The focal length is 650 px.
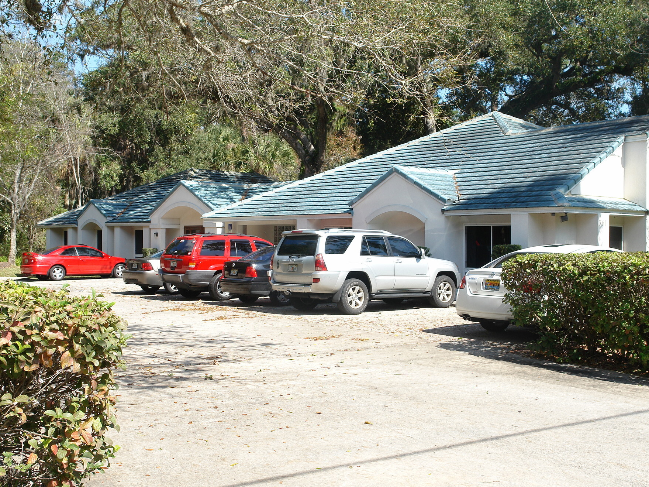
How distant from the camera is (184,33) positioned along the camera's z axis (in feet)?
38.8

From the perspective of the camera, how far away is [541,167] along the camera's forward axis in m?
20.3

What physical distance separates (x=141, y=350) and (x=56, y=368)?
6.68 meters

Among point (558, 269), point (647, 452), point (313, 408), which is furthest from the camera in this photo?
point (558, 269)

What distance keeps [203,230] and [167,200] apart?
2.25 metres

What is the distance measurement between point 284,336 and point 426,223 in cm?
1016

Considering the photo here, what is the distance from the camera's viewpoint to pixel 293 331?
40.5 feet

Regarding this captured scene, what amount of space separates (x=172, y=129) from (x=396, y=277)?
29.3 metres

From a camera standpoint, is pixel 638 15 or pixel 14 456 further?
pixel 638 15

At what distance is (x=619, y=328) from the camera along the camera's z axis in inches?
332

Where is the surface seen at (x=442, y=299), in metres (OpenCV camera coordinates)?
(2.99, 1.44, 16.37)

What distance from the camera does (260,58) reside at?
12.9m

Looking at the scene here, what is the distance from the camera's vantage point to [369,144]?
34.0m

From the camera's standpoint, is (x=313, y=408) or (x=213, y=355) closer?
(x=313, y=408)

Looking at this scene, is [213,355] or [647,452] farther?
[213,355]

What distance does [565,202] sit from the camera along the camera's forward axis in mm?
17684

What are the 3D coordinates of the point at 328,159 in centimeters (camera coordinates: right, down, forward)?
(27, -502, 3873)

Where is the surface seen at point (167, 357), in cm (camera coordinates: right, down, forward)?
(-233, 170, 967)

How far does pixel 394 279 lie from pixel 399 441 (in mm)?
10013

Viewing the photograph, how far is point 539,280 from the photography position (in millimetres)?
9528

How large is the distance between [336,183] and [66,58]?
13.0 m

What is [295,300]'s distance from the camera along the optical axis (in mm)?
15990

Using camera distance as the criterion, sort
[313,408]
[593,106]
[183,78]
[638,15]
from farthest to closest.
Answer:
[593,106] > [638,15] > [183,78] > [313,408]
